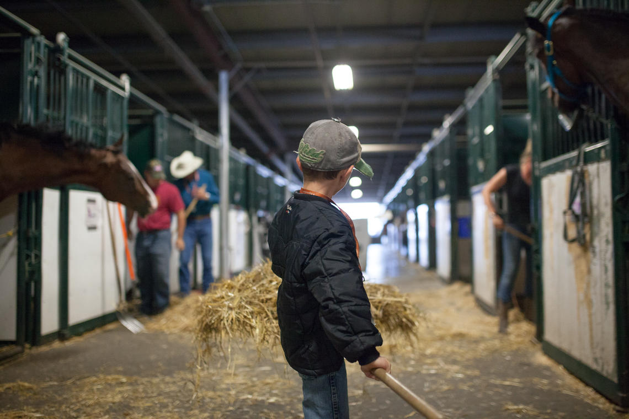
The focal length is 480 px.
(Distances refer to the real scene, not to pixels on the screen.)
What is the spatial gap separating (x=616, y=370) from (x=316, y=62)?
8.32m

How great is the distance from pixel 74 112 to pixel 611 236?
477cm

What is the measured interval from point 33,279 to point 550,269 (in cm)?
431

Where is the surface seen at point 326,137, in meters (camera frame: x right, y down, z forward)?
(0.04, -0.26, 1.71)

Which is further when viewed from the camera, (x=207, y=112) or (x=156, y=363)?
(x=207, y=112)

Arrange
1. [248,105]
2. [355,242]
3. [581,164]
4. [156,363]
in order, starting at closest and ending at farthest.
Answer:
[355,242]
[581,164]
[156,363]
[248,105]

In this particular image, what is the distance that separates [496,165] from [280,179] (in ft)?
41.6

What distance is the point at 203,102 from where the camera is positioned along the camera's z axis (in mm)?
13047

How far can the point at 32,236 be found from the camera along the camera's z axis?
4145mm

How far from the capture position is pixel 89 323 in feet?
15.9

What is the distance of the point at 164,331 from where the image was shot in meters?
4.86

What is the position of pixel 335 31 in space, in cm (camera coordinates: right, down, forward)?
(40, -333, 895)

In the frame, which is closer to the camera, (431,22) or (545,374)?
(545,374)

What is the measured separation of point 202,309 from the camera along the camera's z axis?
2.50 meters

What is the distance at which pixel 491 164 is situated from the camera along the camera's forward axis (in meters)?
5.81

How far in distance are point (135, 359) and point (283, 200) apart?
14.4 m

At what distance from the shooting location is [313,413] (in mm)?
1704

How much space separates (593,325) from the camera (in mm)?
3010

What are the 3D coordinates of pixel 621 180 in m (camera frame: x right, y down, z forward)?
(1.75, -0.16, 2.72)

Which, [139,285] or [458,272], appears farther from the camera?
[458,272]

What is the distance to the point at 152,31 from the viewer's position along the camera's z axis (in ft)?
23.4

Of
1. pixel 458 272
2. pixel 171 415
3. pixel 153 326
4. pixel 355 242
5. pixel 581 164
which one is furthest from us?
pixel 458 272

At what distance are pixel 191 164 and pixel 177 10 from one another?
7.29ft
